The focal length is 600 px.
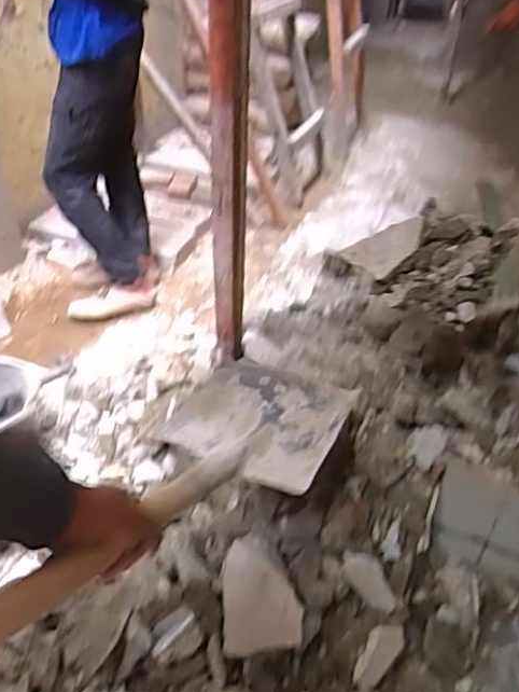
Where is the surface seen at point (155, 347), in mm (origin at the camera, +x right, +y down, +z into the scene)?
(-288, 4, 1652)

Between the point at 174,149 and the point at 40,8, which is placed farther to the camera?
the point at 174,149

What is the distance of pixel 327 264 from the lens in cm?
197.1

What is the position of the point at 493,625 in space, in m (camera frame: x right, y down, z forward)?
(0.412, 0.492, 1.076)

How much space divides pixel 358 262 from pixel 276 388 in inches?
12.40

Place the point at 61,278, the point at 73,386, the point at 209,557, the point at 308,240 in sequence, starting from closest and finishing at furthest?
1. the point at 209,557
2. the point at 73,386
3. the point at 61,278
4. the point at 308,240

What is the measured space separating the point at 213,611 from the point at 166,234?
1.45 meters

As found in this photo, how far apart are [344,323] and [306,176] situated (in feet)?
3.89

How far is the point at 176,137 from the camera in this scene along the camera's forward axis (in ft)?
8.27

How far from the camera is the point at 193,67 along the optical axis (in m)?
2.60

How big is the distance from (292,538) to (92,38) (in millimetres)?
1253

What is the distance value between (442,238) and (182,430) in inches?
23.45

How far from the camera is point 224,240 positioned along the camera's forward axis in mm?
1330

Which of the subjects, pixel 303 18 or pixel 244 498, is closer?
pixel 244 498

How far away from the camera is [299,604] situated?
2.980 ft

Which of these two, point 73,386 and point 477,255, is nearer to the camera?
point 477,255

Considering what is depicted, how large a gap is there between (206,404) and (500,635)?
0.66 metres

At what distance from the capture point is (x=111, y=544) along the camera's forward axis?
512 mm

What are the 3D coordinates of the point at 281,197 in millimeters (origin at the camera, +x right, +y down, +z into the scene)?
(86, -579, 2327)

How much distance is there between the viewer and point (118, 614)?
97.2cm

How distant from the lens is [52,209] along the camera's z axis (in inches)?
80.99

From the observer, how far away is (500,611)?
1.09 metres

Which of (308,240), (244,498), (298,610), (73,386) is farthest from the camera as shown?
(308,240)
